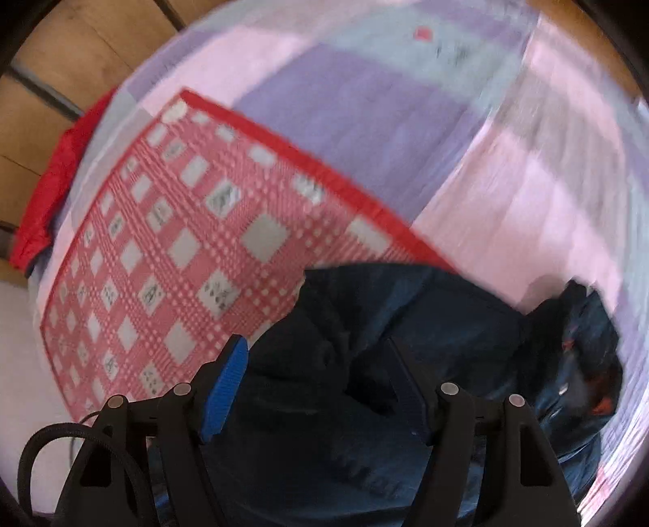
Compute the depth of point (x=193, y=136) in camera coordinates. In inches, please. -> 7.4
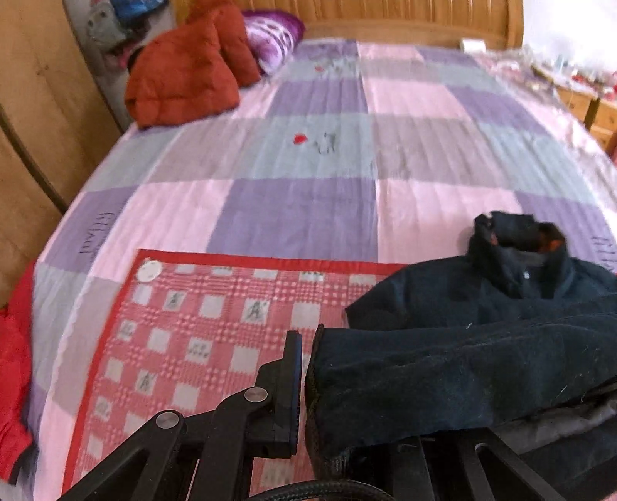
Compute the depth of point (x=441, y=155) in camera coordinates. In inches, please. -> 18.1
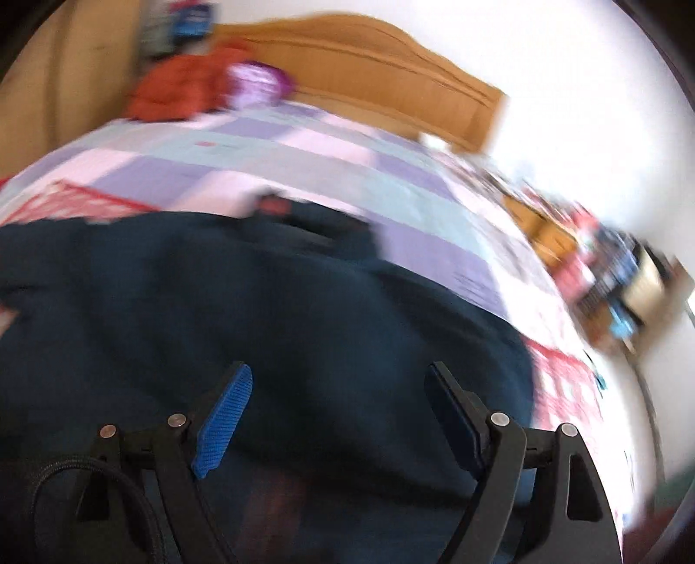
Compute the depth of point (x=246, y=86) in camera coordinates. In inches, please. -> 37.3
